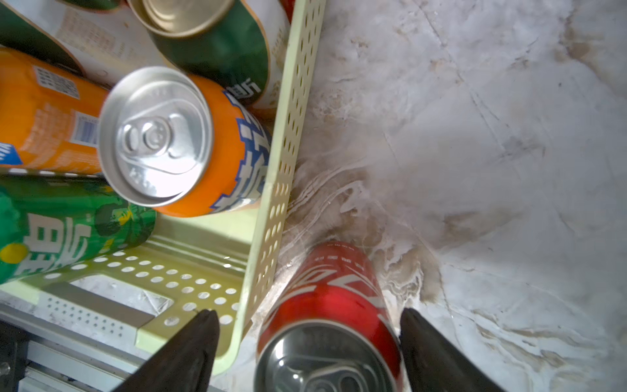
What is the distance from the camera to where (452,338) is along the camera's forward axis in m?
0.178

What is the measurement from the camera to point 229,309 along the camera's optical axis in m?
0.164

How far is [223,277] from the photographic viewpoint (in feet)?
0.672

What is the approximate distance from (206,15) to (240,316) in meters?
0.135

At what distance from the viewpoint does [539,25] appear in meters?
0.166

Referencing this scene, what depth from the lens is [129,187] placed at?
96 mm

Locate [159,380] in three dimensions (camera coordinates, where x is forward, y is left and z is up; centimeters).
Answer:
(6.2, 4.2, -4.8)

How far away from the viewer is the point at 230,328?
0.146 metres

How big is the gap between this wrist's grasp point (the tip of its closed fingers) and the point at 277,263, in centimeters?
11.3

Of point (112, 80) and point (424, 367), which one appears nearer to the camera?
point (424, 367)

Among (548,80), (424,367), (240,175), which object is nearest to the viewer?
(424,367)

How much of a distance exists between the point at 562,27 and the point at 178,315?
33.8 cm

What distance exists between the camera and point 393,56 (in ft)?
0.606

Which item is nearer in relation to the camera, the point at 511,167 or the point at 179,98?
the point at 179,98

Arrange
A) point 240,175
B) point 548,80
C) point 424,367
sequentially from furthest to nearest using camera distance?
point 548,80, point 240,175, point 424,367

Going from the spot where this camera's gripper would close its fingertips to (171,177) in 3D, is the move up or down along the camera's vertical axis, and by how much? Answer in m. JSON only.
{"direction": "up", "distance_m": 0.057}

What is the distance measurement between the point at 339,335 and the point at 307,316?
14 mm

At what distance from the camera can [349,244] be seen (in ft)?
0.622

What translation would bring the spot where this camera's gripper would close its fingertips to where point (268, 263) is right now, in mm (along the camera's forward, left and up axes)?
(61, 29, 6)

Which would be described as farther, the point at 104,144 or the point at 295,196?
the point at 295,196

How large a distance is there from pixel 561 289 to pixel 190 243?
0.313 m

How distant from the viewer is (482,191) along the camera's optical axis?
17.4cm

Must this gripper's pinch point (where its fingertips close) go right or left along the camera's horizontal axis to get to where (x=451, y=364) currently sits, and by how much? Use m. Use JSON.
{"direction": "right", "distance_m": 0.041}

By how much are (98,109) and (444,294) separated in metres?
0.288

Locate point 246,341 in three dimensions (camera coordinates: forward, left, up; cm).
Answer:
(21.1, 6.0, -13.1)

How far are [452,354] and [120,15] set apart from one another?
0.257 m

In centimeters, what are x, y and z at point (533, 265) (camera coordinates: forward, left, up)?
(16.8, -17.2, -5.0)
